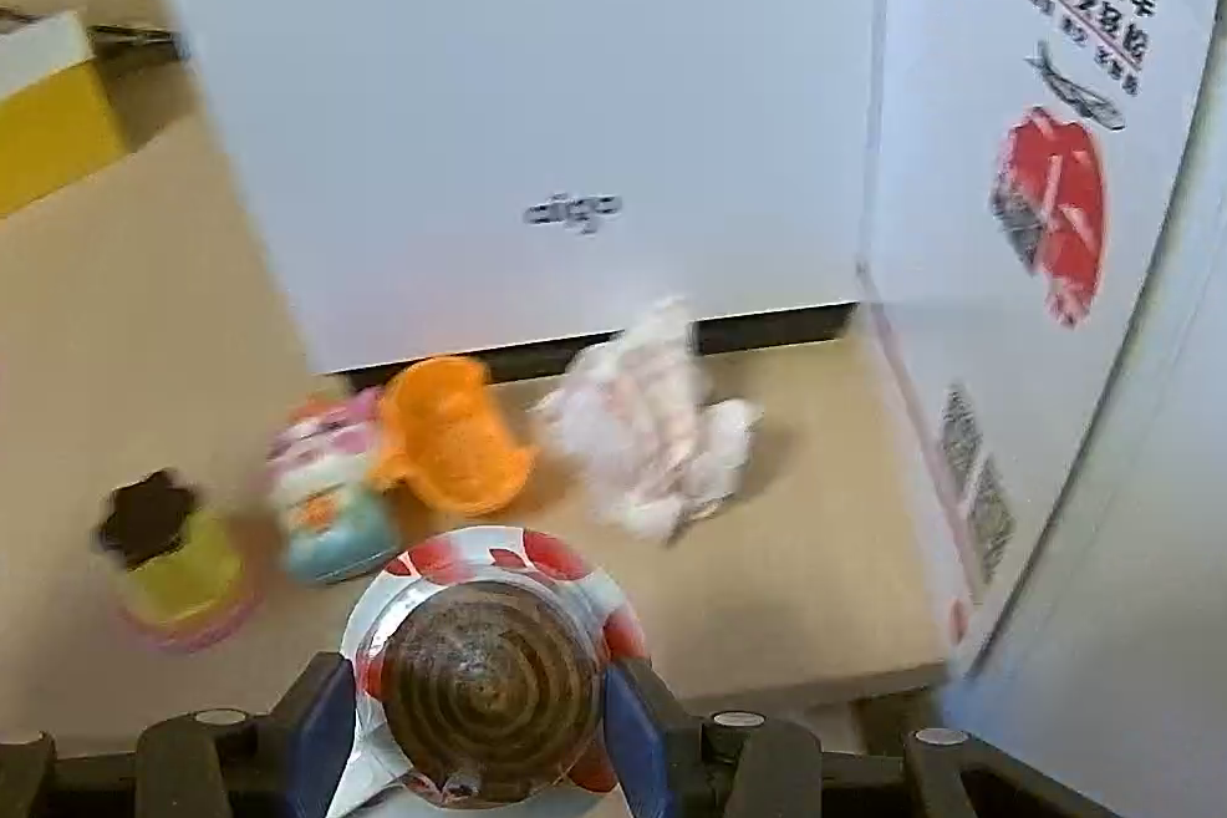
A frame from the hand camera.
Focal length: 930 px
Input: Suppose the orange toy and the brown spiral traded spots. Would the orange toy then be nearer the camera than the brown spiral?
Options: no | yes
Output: yes
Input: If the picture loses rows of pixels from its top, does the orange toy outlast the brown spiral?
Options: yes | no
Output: no
